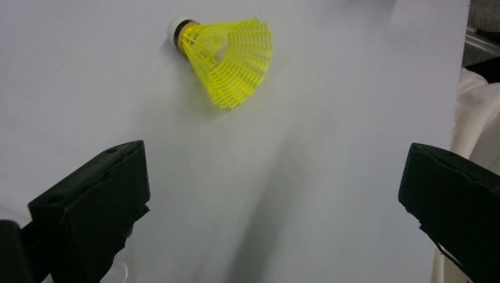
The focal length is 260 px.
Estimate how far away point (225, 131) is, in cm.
19.6
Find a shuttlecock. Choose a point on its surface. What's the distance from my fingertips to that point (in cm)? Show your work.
Where the fingertips would meet: pixel (271, 158), depth ≈ 11.4 cm
Shuttlecock: pixel (228, 58), depth ≈ 20.5 cm
Ahead = object depth − fingertip depth = 20.5 − 11.4 = 9.1 cm
Right of the fingertips ≈ -2.7 cm
Down from the fingertips ≈ -7.4 cm
Distance = √(ahead² + right² + down²) = √(9.1² + (-2.7)² + (-7.4)²) = 12.0 cm
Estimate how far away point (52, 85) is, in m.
0.197
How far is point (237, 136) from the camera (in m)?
0.195
